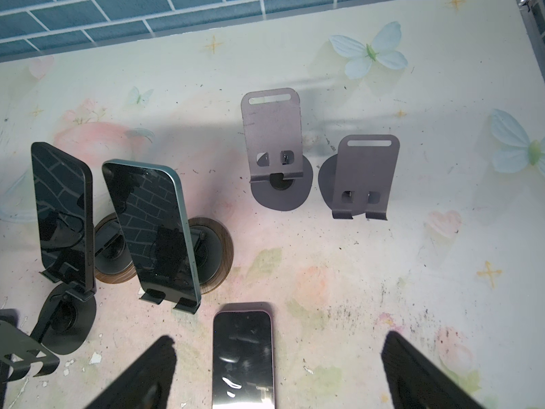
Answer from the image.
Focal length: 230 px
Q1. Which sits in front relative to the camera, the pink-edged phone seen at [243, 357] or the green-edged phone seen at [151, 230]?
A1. The green-edged phone is closer.

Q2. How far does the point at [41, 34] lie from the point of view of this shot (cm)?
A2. 46.0 centimeters from the camera.

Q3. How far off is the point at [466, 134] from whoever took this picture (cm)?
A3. That's 30.2 centimeters.

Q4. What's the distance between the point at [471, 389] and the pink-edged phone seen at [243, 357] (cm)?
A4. I'd say 24.4 centimeters.

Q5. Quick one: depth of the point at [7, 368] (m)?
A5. 0.298 meters.

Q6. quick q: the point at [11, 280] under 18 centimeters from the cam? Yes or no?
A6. no

